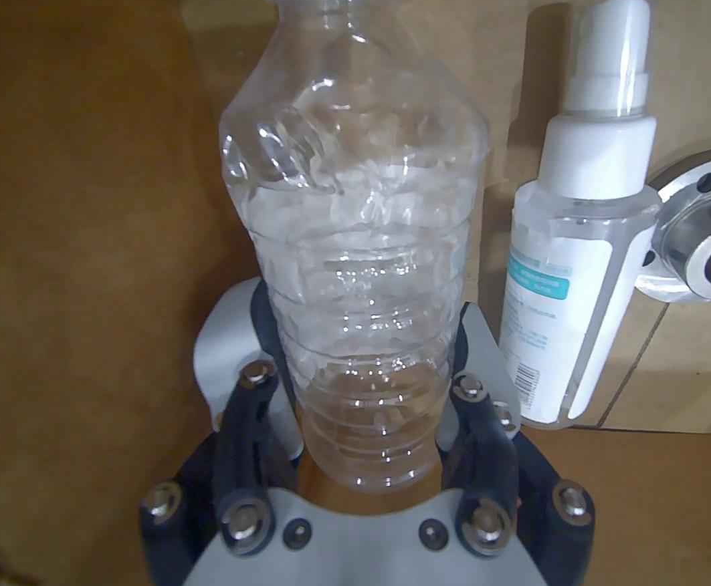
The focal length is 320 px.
Could you estimate how far the spot at pixel (481, 78) is from the camera, in inches?
=> Close to 3.7 inches.
How far from the camera would you say the spot at pixel (595, 413) is, in inches?
=> Its depth is about 6.6 inches.
Depth reading at the spot at pixel (578, 558), in inches?
=> Approximately 2.2 inches.
Can you tell how far the spot at pixel (251, 358) is from the camera, in inches?
=> Maybe 3.9 inches.
Okay, the spot at pixel (287, 29) versus the spot at pixel (675, 576): which one's closer to the camera?
=> The spot at pixel (287, 29) is the nearer one.
Not the pixel distance, the real one: how far is the spot at pixel (675, 576) from the spot at pixel (251, 358), in inches?
=> I'd say 8.1 inches.
distance from camera to the spot at pixel (520, 109), in inches?
=> About 3.8 inches from the camera.
If you stretched a string from the spot at pixel (578, 558) straight to the spot at pixel (481, 78), how long would it be, in inches?
=> Looks like 4.9 inches.
